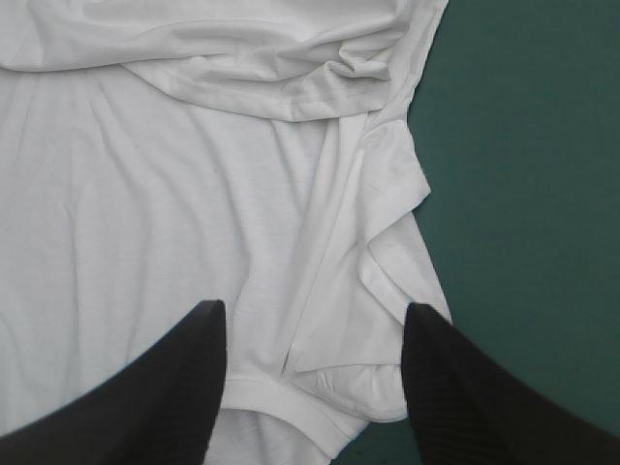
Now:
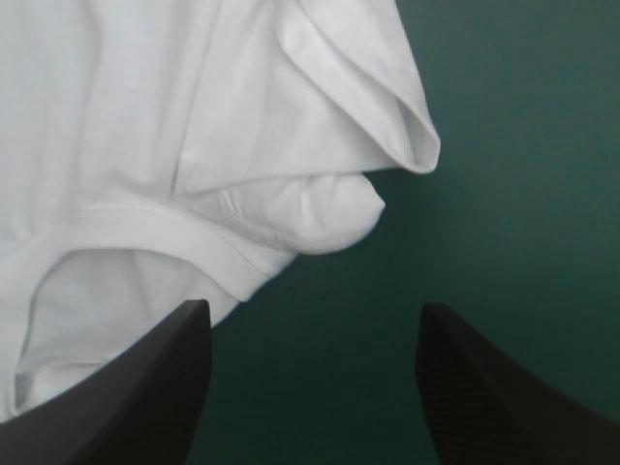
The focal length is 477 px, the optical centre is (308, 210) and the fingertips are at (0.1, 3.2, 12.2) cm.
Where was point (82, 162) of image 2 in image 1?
[230, 344]
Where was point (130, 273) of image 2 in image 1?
[254, 430]
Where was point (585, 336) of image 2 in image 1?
out of view
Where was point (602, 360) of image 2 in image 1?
out of view
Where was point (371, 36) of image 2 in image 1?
[415, 275]
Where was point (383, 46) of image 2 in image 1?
[422, 282]
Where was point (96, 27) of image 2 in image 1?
[247, 258]
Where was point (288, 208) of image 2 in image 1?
[364, 386]
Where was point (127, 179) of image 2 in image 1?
[256, 359]
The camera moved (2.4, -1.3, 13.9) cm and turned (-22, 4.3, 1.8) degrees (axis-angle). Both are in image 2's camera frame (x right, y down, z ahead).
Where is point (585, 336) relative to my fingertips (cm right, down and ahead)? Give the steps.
Match in image 1: out of view, so can't triangulate
Estimated depth ≈ 22.9 cm
Right of the camera ≈ 13.1 cm
Down from the camera ≈ 6.0 cm
Offset = (right, down, depth) - fingertips = (13.1, 6.0, 22.9) - (0.1, 3.2, 12.2) = (13.0, 2.8, 10.7) cm
Would closing now pinch that exact spot? no
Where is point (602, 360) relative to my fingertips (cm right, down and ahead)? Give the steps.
Match in image 1: out of view, so can't triangulate
Estimated depth ≈ 23.0 cm
Right of the camera ≈ 14.0 cm
Down from the camera ≈ 7.2 cm
Offset = (right, down, depth) - fingertips = (14.0, 7.2, 23.0) - (0.1, 3.2, 12.2) = (13.9, 4.0, 10.8) cm
Would closing now pinch that exact spot? no
